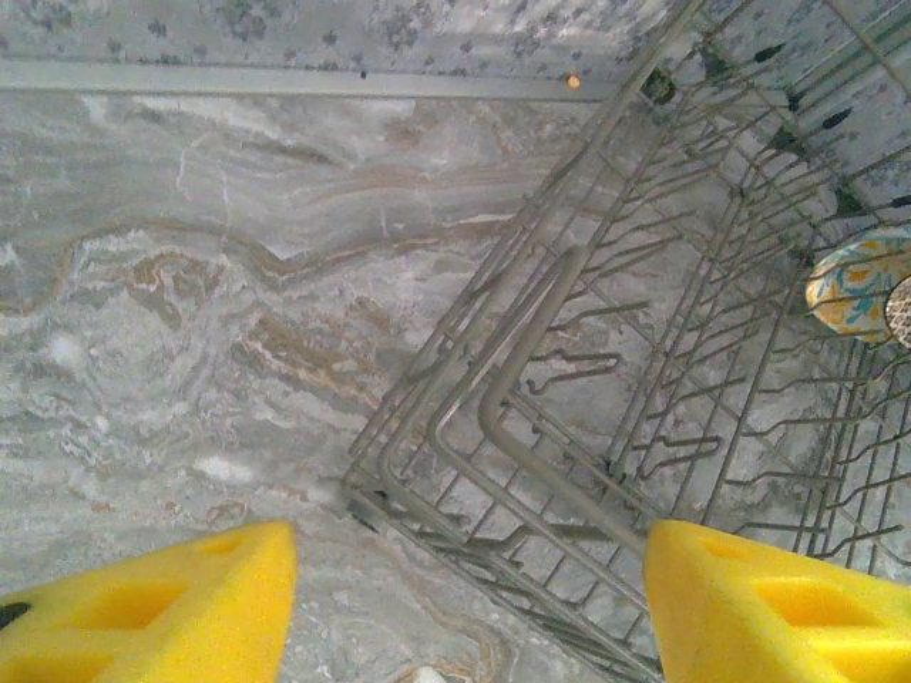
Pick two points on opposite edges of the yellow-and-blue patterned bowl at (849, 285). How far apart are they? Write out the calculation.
Actual size ≈ 9.9 cm
Edge pixels: (841, 333), (874, 230)
Apparent size = √((874 - 841)² + (333 - 230)²) = 108 px
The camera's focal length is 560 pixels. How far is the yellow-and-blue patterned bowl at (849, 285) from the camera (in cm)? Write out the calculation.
Depth = focal length · actual size / apparent size = 560 · 9.9 / 108 = 51.3 cm
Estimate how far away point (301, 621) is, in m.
0.322
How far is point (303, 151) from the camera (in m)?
0.401
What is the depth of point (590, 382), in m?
0.444
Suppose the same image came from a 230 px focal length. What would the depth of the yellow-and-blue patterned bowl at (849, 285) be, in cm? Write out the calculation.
Depth = focal length · actual size / apparent size = 230 · 9.9 / 108 = 21.1 cm
